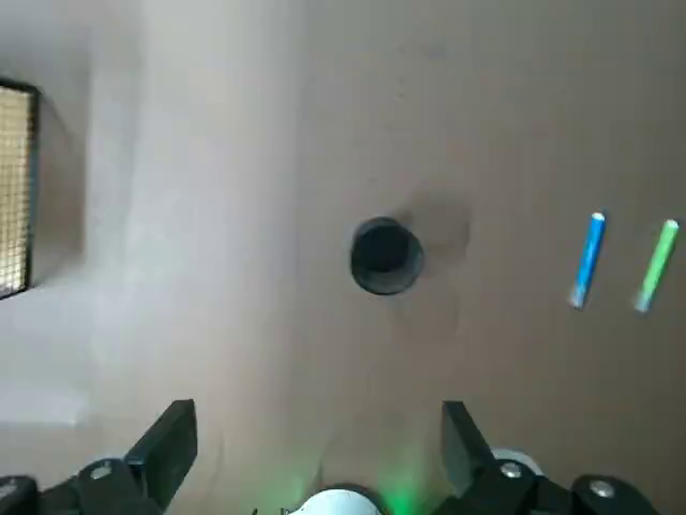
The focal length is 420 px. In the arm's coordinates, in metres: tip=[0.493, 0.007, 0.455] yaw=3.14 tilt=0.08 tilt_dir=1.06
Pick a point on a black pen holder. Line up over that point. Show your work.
Black pen holder: at (385, 254)
Where the gripper would land: (352, 239)
Gap right in the image ~ 0.047 m
Gap up in the image ~ -0.022 m
Image right, in the arm's axes = (cos(yaw), sin(yaw)) = (cos(3.14), sin(3.14)) = (-1.000, 0.002)
Image up, in the arm's axes = (-sin(yaw), cos(yaw)) = (-0.002, -1.000)
Move = gap right * image right + gap up * image up = 0.047 * (-1.000, 0.002) + (-0.022) * (-0.002, -1.000) = (-0.047, 0.022) m
New position = tip + move = (0.493, 0.007) + (-0.047, 0.022) = (0.446, 0.029) m
Distance to move = sqrt((-0.047)**2 + 0.022**2) = 0.052 m
Lined up before moving (within 0.02 m)? 0.052 >= 0.02, so no
